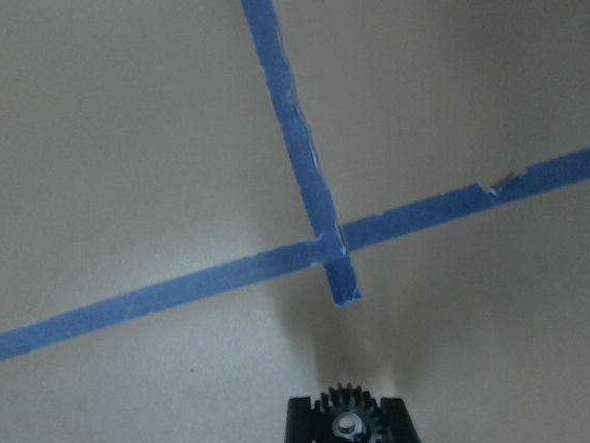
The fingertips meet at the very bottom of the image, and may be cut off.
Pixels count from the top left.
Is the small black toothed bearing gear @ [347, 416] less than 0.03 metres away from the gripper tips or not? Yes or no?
Yes.

